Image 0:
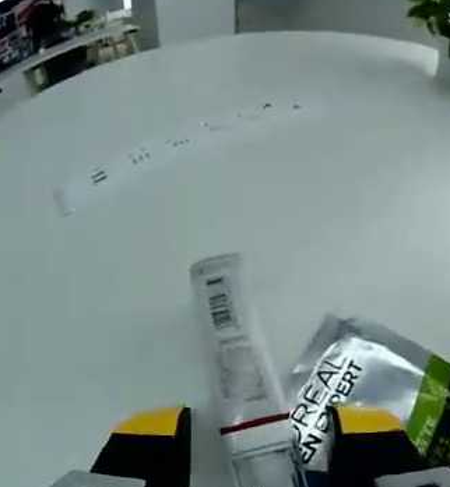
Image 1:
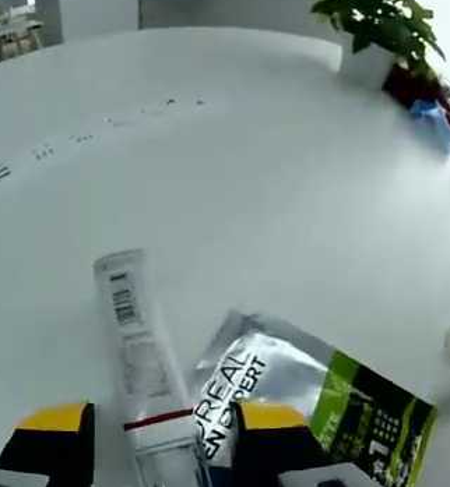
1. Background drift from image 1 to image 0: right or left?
right
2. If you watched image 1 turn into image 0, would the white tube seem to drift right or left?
right
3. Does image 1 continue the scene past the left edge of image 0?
no
